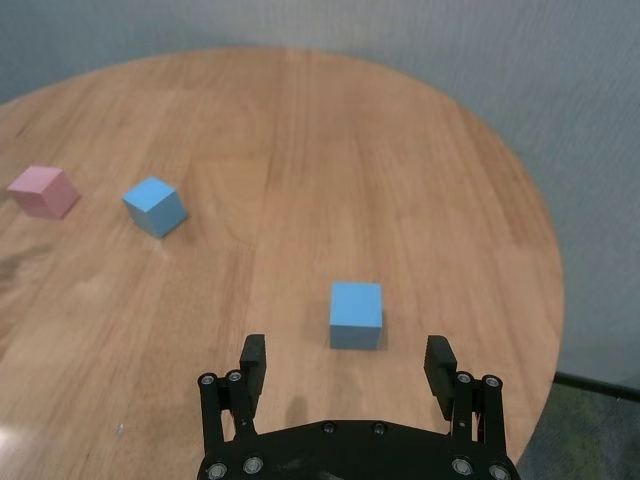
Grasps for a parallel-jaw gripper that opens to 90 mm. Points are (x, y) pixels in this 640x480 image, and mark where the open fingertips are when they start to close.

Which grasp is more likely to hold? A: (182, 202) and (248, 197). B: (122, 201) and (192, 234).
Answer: B

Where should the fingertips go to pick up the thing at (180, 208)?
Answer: [[125, 217], [192, 214]]

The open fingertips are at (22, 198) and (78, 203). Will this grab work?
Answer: Yes

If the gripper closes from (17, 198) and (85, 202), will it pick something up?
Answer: Yes

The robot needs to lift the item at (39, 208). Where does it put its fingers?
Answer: [[20, 232], [76, 172]]

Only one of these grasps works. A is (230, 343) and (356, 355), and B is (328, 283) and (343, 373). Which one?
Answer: B

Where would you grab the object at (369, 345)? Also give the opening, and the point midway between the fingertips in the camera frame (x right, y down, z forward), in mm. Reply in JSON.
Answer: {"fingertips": [[313, 322], [396, 325]], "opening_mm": 52, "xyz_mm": [22, 51, 249]}

